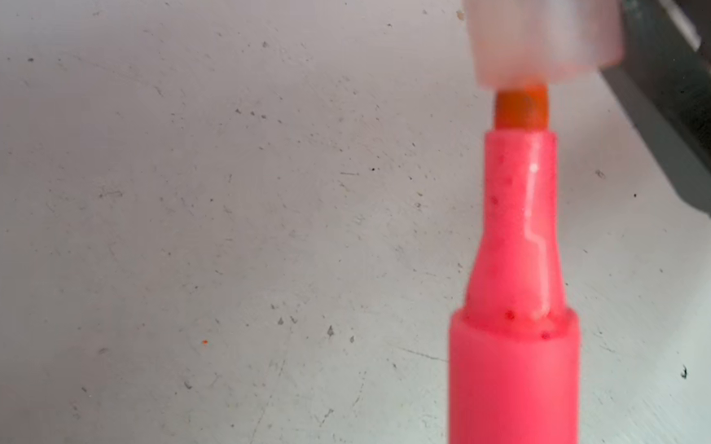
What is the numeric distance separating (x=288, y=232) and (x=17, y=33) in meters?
0.14

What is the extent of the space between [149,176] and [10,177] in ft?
0.14

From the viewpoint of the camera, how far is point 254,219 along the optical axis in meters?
0.26

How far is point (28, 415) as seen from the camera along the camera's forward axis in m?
0.21

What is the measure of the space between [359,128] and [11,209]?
0.14 metres

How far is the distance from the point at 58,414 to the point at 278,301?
7.6 cm

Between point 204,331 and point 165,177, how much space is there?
2.59 inches

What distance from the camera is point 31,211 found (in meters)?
0.24

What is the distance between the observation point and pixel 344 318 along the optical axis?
25.0 centimetres

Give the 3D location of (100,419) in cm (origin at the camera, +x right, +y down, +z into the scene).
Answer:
(-8.0, 6.1, 21.8)

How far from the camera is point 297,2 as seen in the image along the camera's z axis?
323mm

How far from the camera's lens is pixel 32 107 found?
261 millimetres

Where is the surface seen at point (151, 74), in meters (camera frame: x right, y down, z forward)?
(-0.088, -0.064, 0.280)

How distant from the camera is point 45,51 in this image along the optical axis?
0.27 m

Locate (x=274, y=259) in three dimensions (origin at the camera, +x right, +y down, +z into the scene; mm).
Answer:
(-31, 14, 255)

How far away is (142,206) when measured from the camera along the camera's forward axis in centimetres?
25.3

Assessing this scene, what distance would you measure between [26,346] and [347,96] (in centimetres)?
16.4

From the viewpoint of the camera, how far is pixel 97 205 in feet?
0.82
